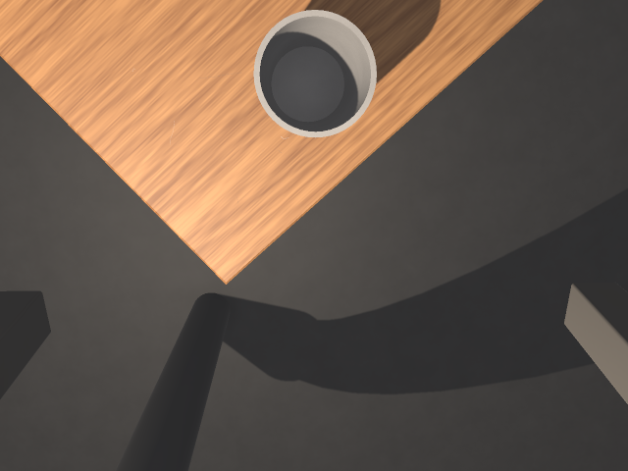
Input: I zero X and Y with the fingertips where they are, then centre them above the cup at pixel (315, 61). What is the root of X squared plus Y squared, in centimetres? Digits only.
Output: 6.6
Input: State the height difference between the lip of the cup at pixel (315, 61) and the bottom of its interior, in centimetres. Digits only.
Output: 11.3
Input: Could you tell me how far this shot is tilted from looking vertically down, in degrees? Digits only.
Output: 12
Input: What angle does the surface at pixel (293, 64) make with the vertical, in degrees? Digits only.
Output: 90
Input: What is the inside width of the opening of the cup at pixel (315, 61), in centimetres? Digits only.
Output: 7.4
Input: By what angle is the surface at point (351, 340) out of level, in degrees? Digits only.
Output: 0
